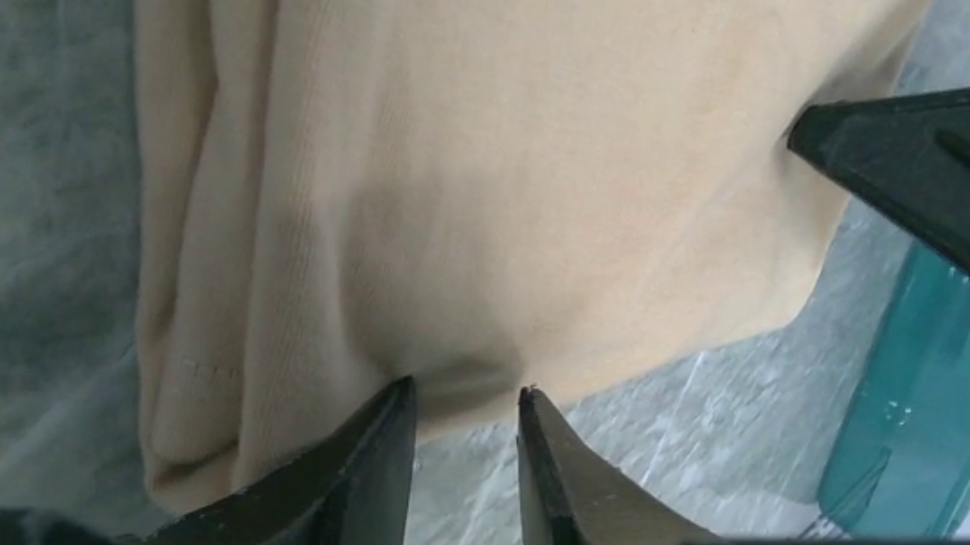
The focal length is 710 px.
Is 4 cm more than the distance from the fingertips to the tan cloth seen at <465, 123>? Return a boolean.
False
